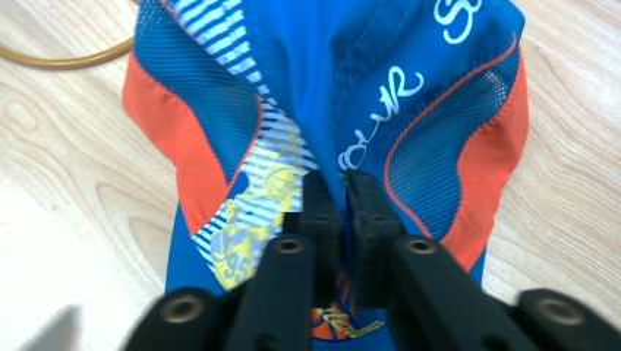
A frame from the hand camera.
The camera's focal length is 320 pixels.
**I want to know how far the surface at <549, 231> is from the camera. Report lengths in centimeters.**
16.3 centimeters

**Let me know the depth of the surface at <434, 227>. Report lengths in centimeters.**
13.5 centimeters

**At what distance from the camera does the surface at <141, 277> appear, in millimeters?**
166 millimeters

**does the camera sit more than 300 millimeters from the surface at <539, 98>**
no

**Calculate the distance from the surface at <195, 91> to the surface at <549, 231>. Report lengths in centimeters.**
18.7 centimeters

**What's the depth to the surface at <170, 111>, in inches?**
6.1 inches

